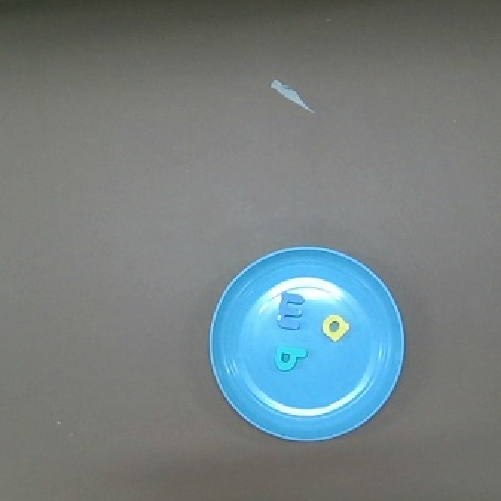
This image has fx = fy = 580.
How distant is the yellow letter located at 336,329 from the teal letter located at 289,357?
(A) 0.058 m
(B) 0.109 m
A
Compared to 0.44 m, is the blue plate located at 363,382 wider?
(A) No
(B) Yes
A
